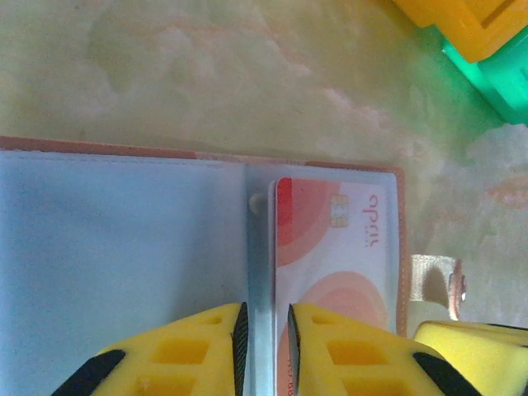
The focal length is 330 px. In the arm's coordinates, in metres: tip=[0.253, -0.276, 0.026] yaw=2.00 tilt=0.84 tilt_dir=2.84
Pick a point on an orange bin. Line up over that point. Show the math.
Orange bin: pixel (462, 25)
Spot straight below the gripper: (267, 299)
Offset right in the image ≈ 0.077 m
Offset up in the image ≈ 0.102 m
Image right, in the arm's axes = (cos(yaw), sin(yaw)) = (cos(2.00), sin(2.00)) = (-0.416, 0.909)
Image up, in the arm's axes = (-sin(yaw), cos(yaw)) = (-0.909, -0.416)
Move = offset right × image right + offset up × image up = 0.077 × (-0.416, 0.909) + 0.102 × (-0.909, -0.416) = (-0.125, 0.028) m
New position = tip + move = (0.253, -0.276) + (-0.125, 0.028) = (0.128, -0.248) m
Distance to move = √((-0.125)² + 0.028²) = 0.128 m
Lined up already (within 0.02 m)? 0.128 ≥ 0.02, so no
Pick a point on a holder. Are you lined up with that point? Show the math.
Holder: pixel (124, 248)
Spot straight below the gripper: (267, 299)
Offset right in the image ≈ -0.040 m
Offset up in the image ≈ 0.015 m
Image right, in the arm's axes = (cos(yaw), sin(yaw)) = (cos(2.00), sin(2.00)) = (-0.416, 0.909)
Image up, in the arm's axes = (-sin(yaw), cos(yaw)) = (-0.909, -0.416)
Move = offset right × image right + offset up × image up = -0.040 × (-0.416, 0.909) + 0.015 × (-0.909, -0.416) = (0.003, -0.043) m
New position = tip + move = (0.253, -0.276) + (0.003, -0.043) = (0.256, -0.319) m
Distance to move = √(0.003² + (-0.043)²) = 0.043 m
Lined up (within 0.02 m)? 0.043 ≥ 0.02, so no
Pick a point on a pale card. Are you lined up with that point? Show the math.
Pale card: pixel (330, 239)
Spot straight below the gripper: (267, 299)
Offset right in the image ≈ 0.023 m
Offset up in the image ≈ 0.017 m
Image right, in the arm's axes = (cos(yaw), sin(yaw)) = (cos(2.00), sin(2.00)) = (-0.416, 0.909)
Image up, in the arm's axes = (-sin(yaw), cos(yaw)) = (-0.909, -0.416)
Move = offset right × image right + offset up × image up = 0.023 × (-0.416, 0.909) + 0.017 × (-0.909, -0.416) = (-0.025, 0.014) m
New position = tip + move = (0.253, -0.276) + (-0.025, 0.014) = (0.228, -0.262) m
Distance to move = √((-0.025)² + 0.014²) = 0.029 m
Lined up (within 0.02 m)? 0.029 ≥ 0.02, so no
